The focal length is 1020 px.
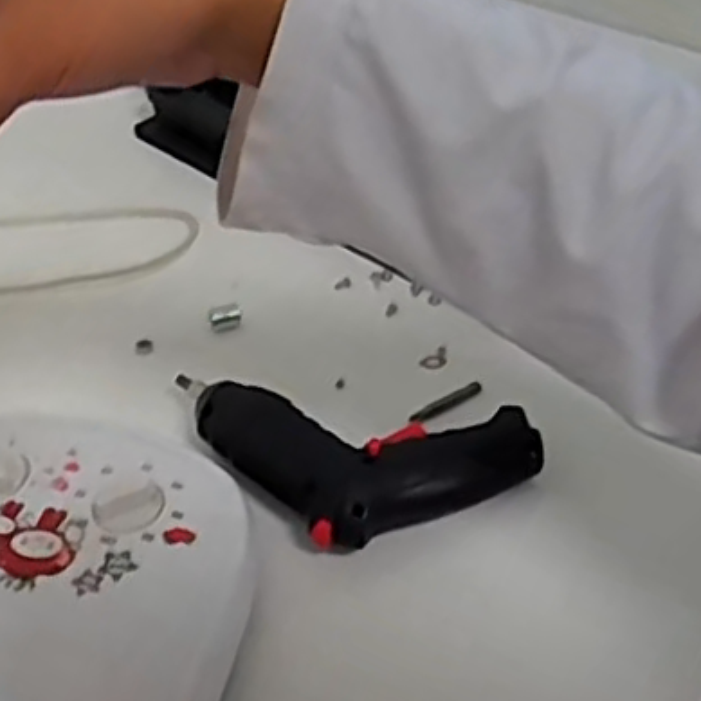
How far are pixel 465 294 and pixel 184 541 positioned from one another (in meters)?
0.176

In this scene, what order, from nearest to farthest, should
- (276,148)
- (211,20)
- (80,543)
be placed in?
(211,20) → (276,148) → (80,543)

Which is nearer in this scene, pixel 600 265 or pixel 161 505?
pixel 600 265

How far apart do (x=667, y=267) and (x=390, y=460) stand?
208 millimetres

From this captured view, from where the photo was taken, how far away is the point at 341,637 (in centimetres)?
46.7

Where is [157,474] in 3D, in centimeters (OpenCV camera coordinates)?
(-8.8, 5.7, 47.2)

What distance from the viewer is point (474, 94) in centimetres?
30.0

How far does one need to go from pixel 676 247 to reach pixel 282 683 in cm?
26.1

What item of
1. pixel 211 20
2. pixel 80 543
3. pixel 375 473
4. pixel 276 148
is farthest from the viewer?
pixel 375 473

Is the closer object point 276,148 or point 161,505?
point 276,148

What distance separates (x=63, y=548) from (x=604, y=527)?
254mm

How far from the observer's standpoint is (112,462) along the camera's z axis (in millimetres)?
476

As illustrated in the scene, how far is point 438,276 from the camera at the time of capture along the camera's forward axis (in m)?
0.351

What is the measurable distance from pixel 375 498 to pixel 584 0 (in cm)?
58.7

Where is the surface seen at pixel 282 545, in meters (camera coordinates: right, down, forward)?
(-0.033, 0.093, 0.495)

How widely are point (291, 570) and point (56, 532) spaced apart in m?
0.108

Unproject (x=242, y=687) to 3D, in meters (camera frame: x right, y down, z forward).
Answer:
(-0.047, 0.147, 0.453)

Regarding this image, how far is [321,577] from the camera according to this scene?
19.02 inches

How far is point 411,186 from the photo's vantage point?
322mm

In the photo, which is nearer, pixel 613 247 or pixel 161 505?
pixel 613 247

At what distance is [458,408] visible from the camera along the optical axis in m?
0.560

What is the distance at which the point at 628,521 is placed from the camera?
503 millimetres

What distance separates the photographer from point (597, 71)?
30.6 centimetres
